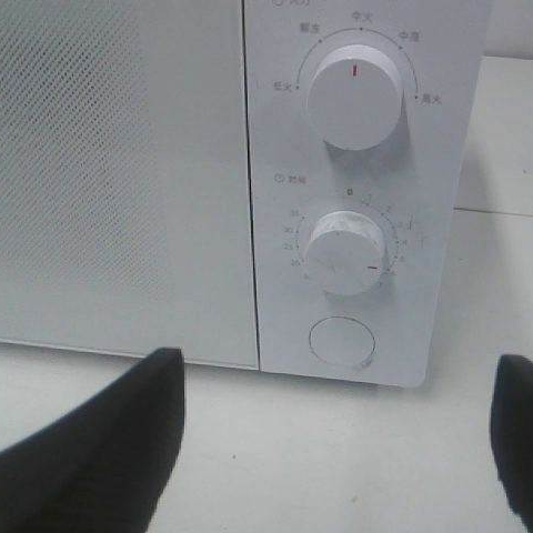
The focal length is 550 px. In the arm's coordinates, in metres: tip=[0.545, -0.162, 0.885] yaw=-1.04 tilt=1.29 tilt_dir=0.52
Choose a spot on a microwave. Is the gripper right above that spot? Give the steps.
Microwave: at (224, 177)
Where the gripper would land: below the image
Offset right in the image ≈ -0.050 m
Offset up in the image ≈ 0.143 m
Image right, in the arm's axes = (cos(yaw), sin(yaw)) = (cos(-1.04), sin(-1.04)) = (0.506, -0.862)
Image up, in the arm's axes = (-sin(yaw), cos(yaw)) = (0.862, 0.506)
Move = offset right × image right + offset up × image up = -0.050 × (0.506, -0.862) + 0.143 × (0.862, 0.506) = (0.098, 0.115) m
New position = tip + move = (0.545, -0.162) + (0.098, 0.115) = (0.643, -0.047) m
Length of the move = √(0.098² + 0.115²) = 0.151 m
Lined up (within 0.02 m)? 0.151 ≥ 0.02, so no
